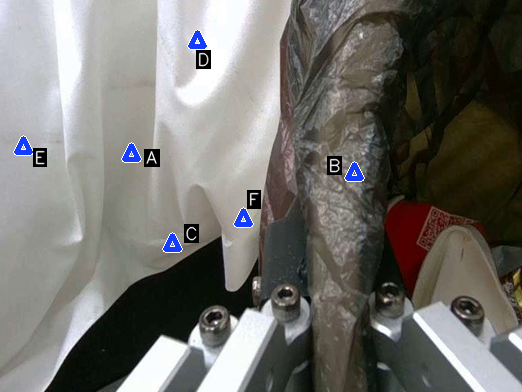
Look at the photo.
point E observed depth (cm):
24.7
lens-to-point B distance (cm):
10.5
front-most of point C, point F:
point F
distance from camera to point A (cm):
28.4
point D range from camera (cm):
24.1
